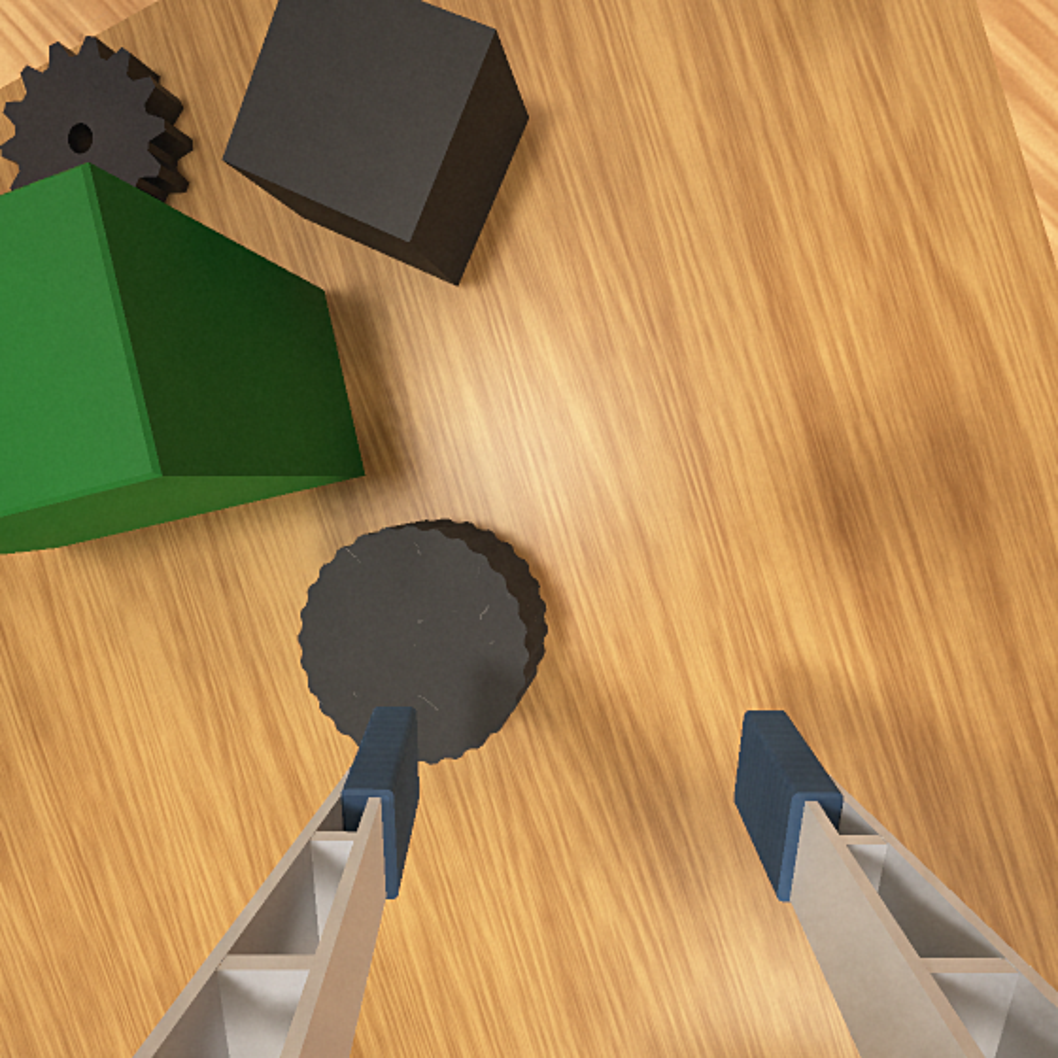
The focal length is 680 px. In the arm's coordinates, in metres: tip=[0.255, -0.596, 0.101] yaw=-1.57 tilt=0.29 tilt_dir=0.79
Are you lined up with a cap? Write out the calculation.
Cap: pixel (424, 633)
Where the gripper would land: (604, 671)
Gap right in the image ≈ -0.035 m
Gap up in the image ≈ 0.011 m
Image right, in the arm's axes = (cos(yaw), sin(yaw)) = (cos(-1.57), sin(-1.57)) = (0.001, -1.000)
Image up, in the arm's axes = (-sin(yaw), cos(yaw)) = (1.000, 0.001)
Move = gap right × image right + gap up × image up = -0.035 × (0.001, -1.000) + 0.011 × (1.000, 0.001) = (0.011, 0.035) m
Target = tip + move = (0.255, -0.596) + (0.011, 0.035) = (0.266, -0.561) m
Length of the move = √(0.011² + 0.035²) = 0.037 m
Lined up (within 0.02 m)? 0.037 ≥ 0.02, so no
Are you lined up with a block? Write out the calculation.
Block: pixel (152, 367)
Where the gripper would land: (604, 671)
Gap right in the image ≈ -0.062 m
Gap up in the image ≈ 0.059 m
Image right, in the arm's axes = (cos(yaw), sin(yaw)) = (cos(-1.57), sin(-1.57)) = (0.001, -1.000)
Image up, in the arm's axes = (-sin(yaw), cos(yaw)) = (1.000, 0.001)
Move = gap right × image right + gap up × image up = -0.062 × (0.001, -1.000) + 0.059 × (1.000, 0.001) = (0.059, 0.062) m
Target = tip + move = (0.255, -0.596) + (0.059, 0.062) = (0.314, -0.534) m
Length of the move = √(0.059² + 0.062²) = 0.086 m
Lined up (within 0.02 m)? 0.086 ≥ 0.02, so no
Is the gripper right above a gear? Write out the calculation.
Gear: pixel (97, 119)
Where the gripper would land: (604, 671)
Gap right in the image ≈ -0.121 m
Gap up in the image ≈ 0.125 m
Image right, in the arm's axes = (cos(yaw), sin(yaw)) = (cos(-1.57), sin(-1.57)) = (0.001, -1.000)
Image up, in the arm's axes = (-sin(yaw), cos(yaw)) = (1.000, 0.001)
Move = gap right × image right + gap up × image up = -0.121 × (0.001, -1.000) + 0.125 × (1.000, 0.001) = (0.125, 0.121) m
Target = tip + move = (0.255, -0.596) + (0.125, 0.121) = (0.380, -0.475) m
Length of the move = √(0.125² + 0.121²) = 0.174 m
Lined up (within 0.02 m)? 0.174 ≥ 0.02, so no
